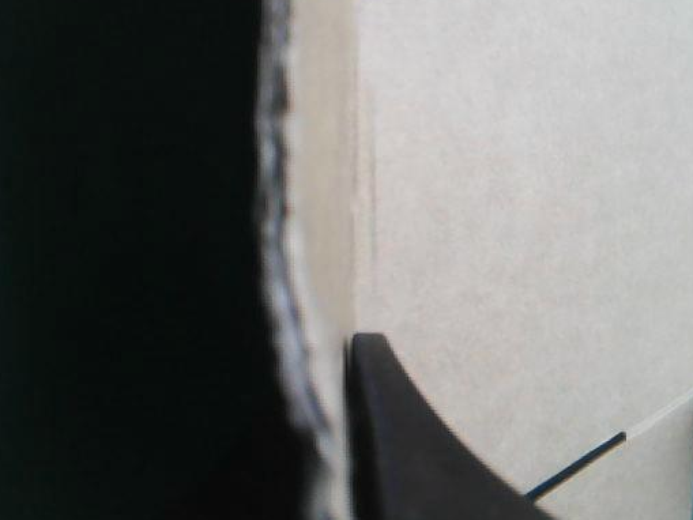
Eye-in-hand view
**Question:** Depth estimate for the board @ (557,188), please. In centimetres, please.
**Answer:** 19.9 cm

